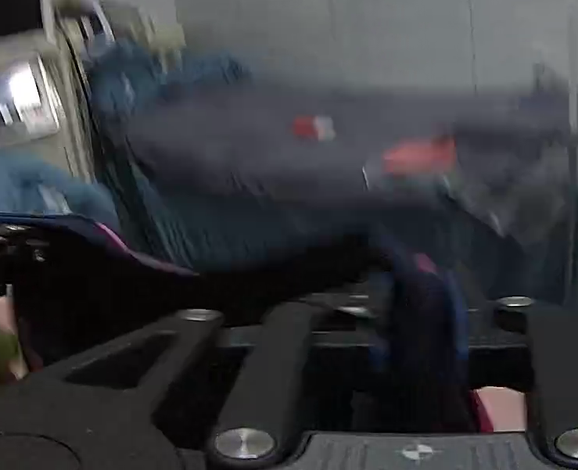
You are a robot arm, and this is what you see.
Pixel (521,25): how much farther than pixel (2,430)?
1.35 m
is pixel (101,163) nearer to camera compared to pixel (285,209)
(Y/N)
N
Between pixel (260,174) and pixel (178,242), which is at greater depth?
pixel (178,242)
Need depth of pixel (43,116) from the camera.
1.37 m
If you stretched a string from pixel (521,25) straight to pixel (285,209), how long would it be?
0.83 m
